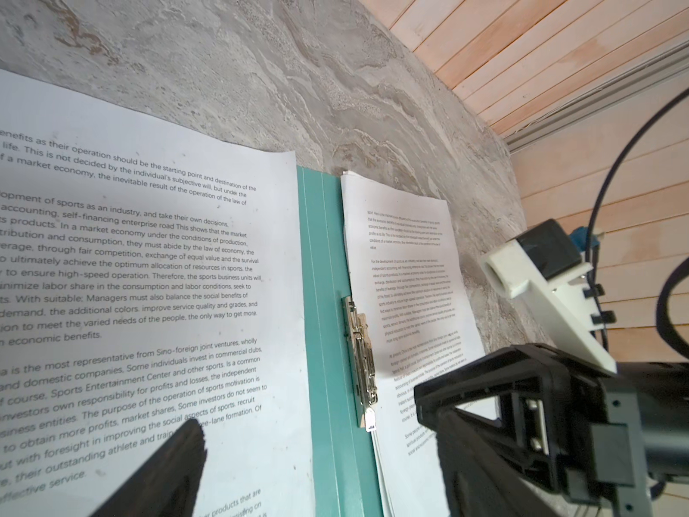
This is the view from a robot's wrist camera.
How much distance separates the camera from the point at [515, 210], in inches?
Answer:
26.4 inches
how far between the point at [624, 355] and the point at [591, 77]
Report lengths in inches.
Answer:
21.0 inches
The point at [144, 190] vs the point at [104, 470]: is the first one nearer the camera? True or false?
Answer:
False
What's the distance between the point at [144, 190] and the point at [240, 230], in inches?
Answer:
2.3 inches
what is distance of the point at [392, 310] to the camera
Report lengths in inches.
Answer:
11.2 inches
Could you tell me how far apart the point at [515, 210] and the point at [104, 470] really are, in inches?
Answer:
29.7 inches
does the camera sit more than 3 inches from the point at [240, 230]
True or false?
Answer:
True
Please tell me the depth of the point at [591, 77] as seen from the camera. Report lengths in inches.
Answer:
25.5 inches
